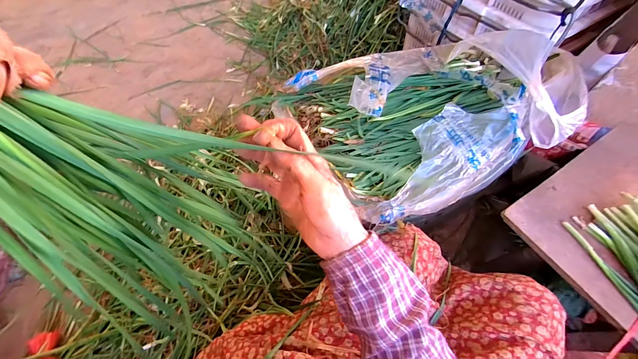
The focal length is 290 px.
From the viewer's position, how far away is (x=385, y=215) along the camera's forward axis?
436 millimetres

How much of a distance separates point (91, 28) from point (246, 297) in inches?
63.94

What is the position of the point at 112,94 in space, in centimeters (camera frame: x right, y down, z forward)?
(-83.0, -34.1, 117.8)

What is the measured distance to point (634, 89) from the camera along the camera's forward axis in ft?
2.34

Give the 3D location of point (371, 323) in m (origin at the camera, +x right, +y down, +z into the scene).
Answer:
(0.044, 0.120, 0.244)

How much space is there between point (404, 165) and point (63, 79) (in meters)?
1.45

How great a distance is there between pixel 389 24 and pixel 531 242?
3.300 feet

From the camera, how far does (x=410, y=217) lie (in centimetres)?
60.1

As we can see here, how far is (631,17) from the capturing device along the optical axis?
721 millimetres

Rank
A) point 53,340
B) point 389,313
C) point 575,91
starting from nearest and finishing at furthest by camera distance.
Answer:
1. point 389,313
2. point 575,91
3. point 53,340

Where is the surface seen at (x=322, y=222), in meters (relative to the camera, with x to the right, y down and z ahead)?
(0.003, 0.035, 0.238)

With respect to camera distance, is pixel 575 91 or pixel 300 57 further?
pixel 300 57

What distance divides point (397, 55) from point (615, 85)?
57.4 centimetres

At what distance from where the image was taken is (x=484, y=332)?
39.8 centimetres

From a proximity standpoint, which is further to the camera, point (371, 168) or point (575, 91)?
point (575, 91)

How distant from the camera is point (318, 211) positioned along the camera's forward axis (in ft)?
0.77

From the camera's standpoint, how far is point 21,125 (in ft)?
0.61

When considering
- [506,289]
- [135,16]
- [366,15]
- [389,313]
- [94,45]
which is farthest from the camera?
[135,16]

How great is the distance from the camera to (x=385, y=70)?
22.79 inches

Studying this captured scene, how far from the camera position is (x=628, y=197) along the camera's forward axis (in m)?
0.48

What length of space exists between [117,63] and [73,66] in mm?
173

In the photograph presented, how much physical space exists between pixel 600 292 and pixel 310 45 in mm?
1234
